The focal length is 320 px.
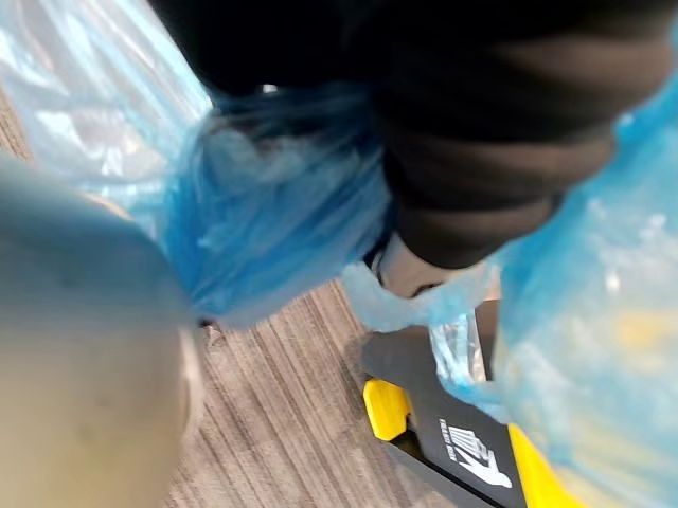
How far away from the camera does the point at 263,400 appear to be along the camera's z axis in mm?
584

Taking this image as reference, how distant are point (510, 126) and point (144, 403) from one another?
5.13 inches

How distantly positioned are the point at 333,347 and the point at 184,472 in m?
0.321

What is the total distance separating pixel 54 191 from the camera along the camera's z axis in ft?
0.410

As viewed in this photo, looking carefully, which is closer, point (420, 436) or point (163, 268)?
point (163, 268)

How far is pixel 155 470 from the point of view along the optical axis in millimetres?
117

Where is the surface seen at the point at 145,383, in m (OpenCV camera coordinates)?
(-0.068, 0.041, 0.108)

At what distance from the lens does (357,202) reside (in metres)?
0.081

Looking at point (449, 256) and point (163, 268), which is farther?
point (163, 268)

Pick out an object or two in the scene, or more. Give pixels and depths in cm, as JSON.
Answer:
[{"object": "bunched bag", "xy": [274, 233], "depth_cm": 8.5}]

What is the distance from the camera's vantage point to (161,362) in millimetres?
112

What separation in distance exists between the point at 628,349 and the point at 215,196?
0.386 ft

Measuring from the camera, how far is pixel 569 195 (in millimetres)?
86

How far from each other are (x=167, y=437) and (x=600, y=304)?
153mm

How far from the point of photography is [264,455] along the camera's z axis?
1.889ft

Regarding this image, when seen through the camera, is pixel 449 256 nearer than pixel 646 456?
Yes

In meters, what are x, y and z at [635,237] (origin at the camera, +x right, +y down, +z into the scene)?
(0.075, -0.006, 0.084)

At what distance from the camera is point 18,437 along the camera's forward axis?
0.236ft
